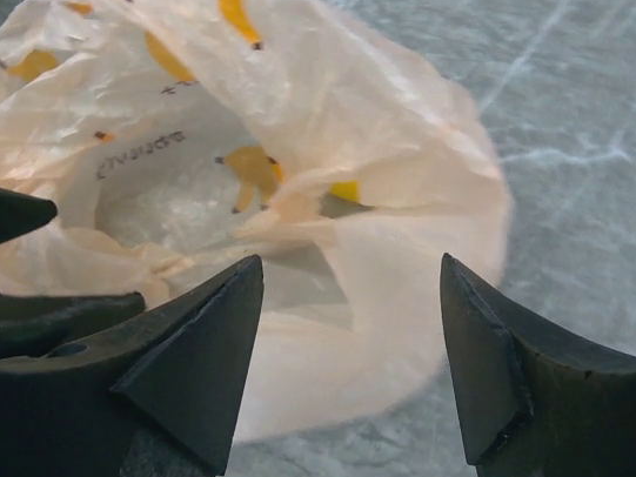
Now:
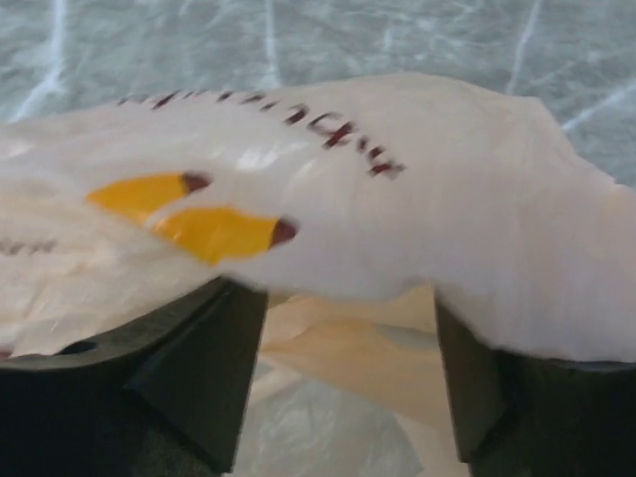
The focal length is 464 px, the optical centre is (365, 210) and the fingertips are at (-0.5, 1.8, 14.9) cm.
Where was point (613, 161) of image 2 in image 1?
[524, 191]
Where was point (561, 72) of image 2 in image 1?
[503, 129]
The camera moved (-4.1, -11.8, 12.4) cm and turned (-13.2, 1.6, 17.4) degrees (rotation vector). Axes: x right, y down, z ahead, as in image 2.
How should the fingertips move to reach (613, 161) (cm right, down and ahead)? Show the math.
In image 1: (524, 191)
Lens distortion: small
With the camera's turn undone = (524, 191) rotated by (13.2, -1.6, -17.4) degrees = (487, 36)
Shift in x = 487 - 613 = -126 px
Pixels from centre = 487 - 365 = 122 px
Depth = (focal length * move right - pixels from centre * move ahead) / shift = (464 * (-4.1) - 122 * 12.4) / (-126) = (-1902.4 - 1512.8) / (-126) = -3415.2 / (-126) = 27.1 cm
Right of the camera = (x - centre x) * depth / focal length = (613 - 365) * 27.1 / 464 = 14.5 cm
Down from the camera = (y - centre y) * depth / focal length = (161 - 210) * 27.1 / 464 = -2.9 cm
Offset = (right, down, depth) - fingertips = (14.5, -2.9, 27.1) - (-0.5, 1.8, 14.9) = (15.0, -4.7, 12.2) cm
Is that point where the fingertips would close? no
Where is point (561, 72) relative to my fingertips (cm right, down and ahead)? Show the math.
In image 1: (503, 129)
Lens distortion: small
With the camera's turn undone = (503, 129) rotated by (13.2, -1.6, -17.4) degrees = (450, -25)
Shift in x = 450 - 561 = -111 px
Pixels from centre = 450 - 365 = 85 px
Depth = (focal length * move right - pixels from centre * move ahead) / shift = (464 * (-4.1) - 85 * 12.4) / (-111) = (-1902.4 - 1054) / (-111) = -2956.4 / (-111) = 26.6 cm
Right of the camera = (x - centre x) * depth / focal length = (561 - 365) * 26.6 / 464 = 11.2 cm
Down from the camera = (y - centre y) * depth / focal length = (72 - 210) * 26.6 / 464 = -7.9 cm
Offset = (right, down, depth) - fingertips = (11.2, -7.9, 26.6) - (-0.5, 1.8, 14.9) = (11.7, -9.7, 11.7) cm
Is that point where the fingertips would close? no
